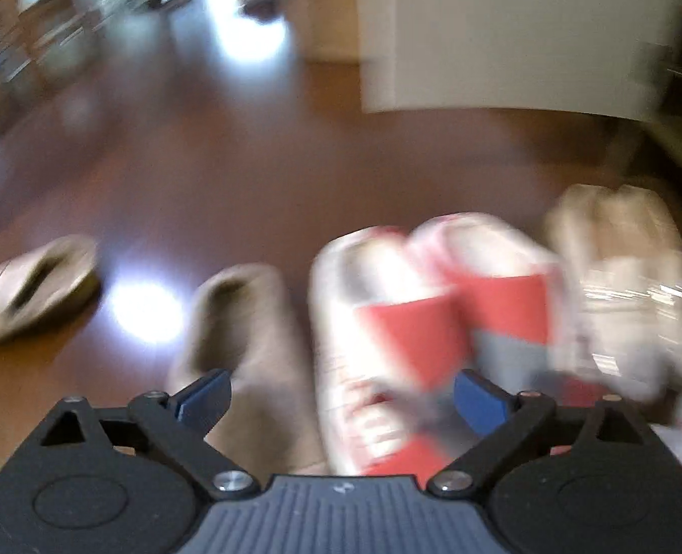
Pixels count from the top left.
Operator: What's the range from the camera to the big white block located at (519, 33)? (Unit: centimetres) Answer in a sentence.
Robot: It's roughly 26.1 centimetres from the lens.
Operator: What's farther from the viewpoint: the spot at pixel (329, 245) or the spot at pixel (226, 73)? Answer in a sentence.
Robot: The spot at pixel (226, 73) is the more distant one.
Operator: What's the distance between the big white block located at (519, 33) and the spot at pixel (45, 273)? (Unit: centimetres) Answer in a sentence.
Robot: The distance is about 62.4 centimetres.
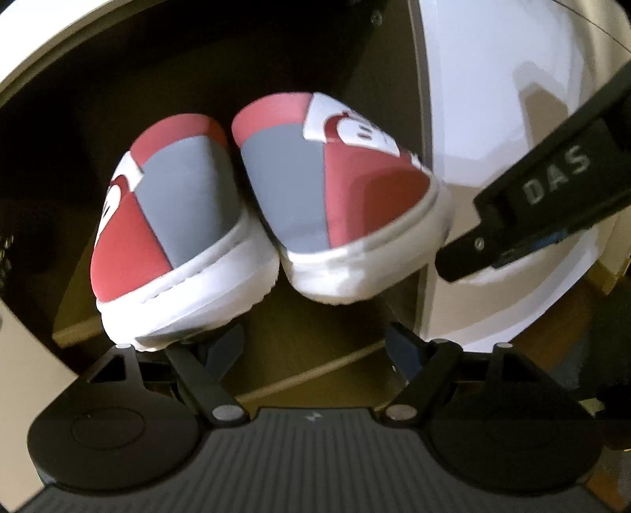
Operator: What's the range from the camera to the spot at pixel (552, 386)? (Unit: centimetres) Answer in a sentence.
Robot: It's roughly 5.8 centimetres from the lens.
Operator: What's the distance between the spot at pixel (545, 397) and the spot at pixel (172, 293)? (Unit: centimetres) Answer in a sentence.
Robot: The distance is about 12.0 centimetres.
